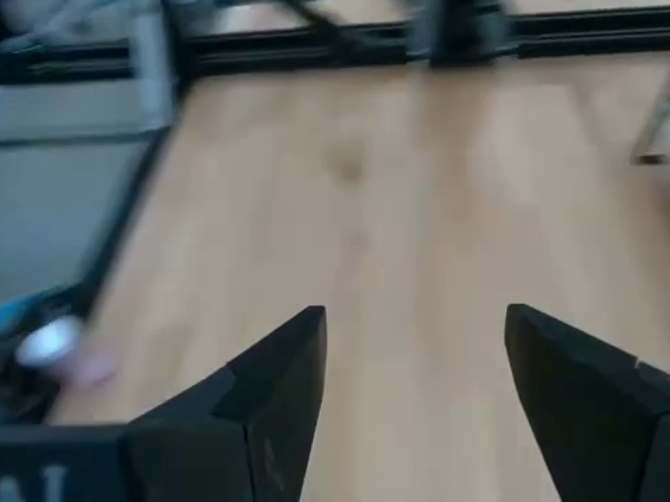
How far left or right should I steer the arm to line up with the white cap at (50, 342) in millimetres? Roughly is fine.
242 mm to the left.
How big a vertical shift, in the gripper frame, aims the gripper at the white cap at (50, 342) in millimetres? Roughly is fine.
117 mm down.
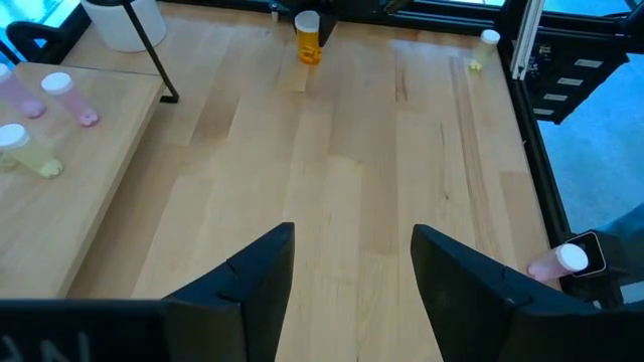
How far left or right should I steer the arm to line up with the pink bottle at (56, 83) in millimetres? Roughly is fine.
290 mm to the left.
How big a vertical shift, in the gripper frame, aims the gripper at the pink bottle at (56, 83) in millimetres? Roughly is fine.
39 mm up.
